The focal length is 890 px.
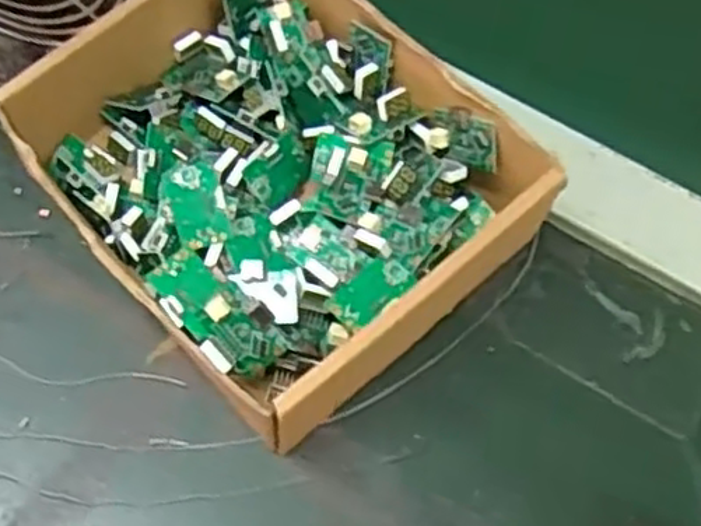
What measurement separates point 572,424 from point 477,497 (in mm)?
46

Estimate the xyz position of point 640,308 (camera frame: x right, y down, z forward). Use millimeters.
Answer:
(111, 18, 356)

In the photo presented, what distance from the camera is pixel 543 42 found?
1.607ft

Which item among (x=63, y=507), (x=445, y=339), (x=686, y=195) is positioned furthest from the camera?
(x=686, y=195)

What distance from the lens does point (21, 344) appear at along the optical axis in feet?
1.07

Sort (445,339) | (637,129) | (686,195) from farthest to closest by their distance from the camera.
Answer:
(637,129) > (686,195) > (445,339)

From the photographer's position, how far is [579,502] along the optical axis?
321mm

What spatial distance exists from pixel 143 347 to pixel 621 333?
18.3 cm

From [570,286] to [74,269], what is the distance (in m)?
0.20

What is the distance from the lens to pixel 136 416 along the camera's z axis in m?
0.32

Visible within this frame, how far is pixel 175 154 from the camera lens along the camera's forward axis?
35.5cm

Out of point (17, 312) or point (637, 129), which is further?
point (637, 129)

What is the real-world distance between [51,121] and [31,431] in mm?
121

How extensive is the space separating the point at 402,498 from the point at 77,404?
0.12 m

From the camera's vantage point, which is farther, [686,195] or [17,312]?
[686,195]

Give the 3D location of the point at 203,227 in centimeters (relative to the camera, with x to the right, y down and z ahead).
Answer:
(-5.6, -1.3, 33.1)

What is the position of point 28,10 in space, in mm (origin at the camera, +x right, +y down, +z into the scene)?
(-135, -105, 365)

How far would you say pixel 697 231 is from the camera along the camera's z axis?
1.216ft

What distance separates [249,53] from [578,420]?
19.4 cm

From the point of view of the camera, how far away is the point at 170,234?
1.093 feet

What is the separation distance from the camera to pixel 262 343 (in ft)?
1.00

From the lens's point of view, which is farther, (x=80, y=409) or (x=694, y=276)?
(x=694, y=276)

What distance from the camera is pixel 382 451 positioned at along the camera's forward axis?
322mm
